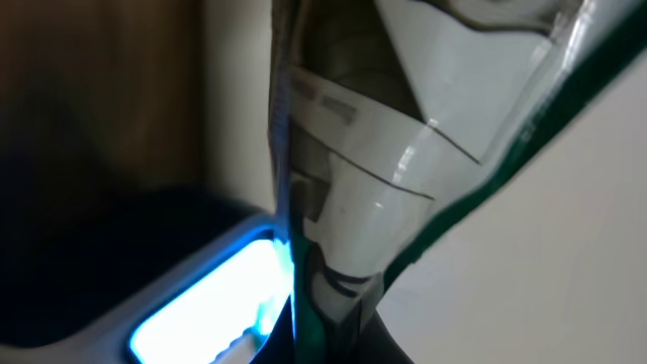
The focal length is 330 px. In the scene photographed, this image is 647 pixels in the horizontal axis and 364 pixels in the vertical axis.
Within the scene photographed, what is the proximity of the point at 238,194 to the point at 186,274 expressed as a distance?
0.332 feet

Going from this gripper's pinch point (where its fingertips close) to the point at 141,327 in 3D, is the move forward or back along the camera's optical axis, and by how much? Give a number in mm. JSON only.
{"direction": "forward", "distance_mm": 31}

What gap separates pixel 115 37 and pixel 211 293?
13.0 centimetres

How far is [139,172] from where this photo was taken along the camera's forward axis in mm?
189

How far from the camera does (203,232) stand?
15.5cm

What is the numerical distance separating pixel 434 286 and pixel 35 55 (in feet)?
0.766

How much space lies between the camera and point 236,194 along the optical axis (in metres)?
0.235

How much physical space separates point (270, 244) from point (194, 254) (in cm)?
4.0

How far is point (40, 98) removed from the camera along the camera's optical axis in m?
0.134

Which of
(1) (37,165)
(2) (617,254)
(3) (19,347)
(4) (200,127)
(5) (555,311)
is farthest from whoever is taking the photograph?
(4) (200,127)

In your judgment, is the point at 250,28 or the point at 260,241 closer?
the point at 260,241

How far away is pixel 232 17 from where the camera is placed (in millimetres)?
199

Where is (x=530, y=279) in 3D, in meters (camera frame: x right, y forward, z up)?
(0.120, 0.186, -0.057)

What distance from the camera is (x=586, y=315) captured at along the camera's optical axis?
18.1 cm

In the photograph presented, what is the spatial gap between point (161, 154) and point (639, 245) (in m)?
0.264

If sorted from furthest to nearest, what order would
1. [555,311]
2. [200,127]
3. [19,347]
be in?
[200,127] → [555,311] → [19,347]

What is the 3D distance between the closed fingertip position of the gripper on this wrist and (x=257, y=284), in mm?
92

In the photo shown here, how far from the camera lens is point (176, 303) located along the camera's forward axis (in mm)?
137

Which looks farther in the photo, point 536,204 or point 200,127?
point 200,127

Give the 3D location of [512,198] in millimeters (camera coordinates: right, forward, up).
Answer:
(103, 176, -10)

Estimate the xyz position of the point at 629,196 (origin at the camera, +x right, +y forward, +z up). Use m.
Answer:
(0.149, 0.157, -0.008)

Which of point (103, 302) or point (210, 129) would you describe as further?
point (210, 129)

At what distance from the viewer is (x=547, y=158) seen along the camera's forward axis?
16.3 cm

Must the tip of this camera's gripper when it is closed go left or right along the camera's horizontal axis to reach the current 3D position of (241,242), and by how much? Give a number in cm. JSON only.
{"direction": "left", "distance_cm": 3.7}

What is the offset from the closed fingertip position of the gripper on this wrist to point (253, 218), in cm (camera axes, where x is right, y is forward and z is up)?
(-3.3, 6.6, 1.6)

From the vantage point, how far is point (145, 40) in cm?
17.1

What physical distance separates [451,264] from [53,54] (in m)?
0.226
